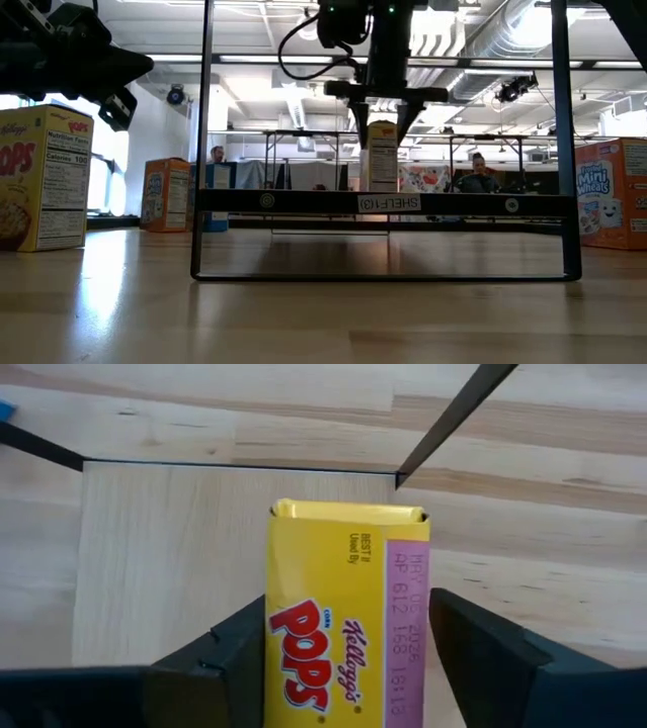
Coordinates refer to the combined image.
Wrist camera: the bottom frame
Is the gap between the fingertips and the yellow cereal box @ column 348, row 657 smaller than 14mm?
no
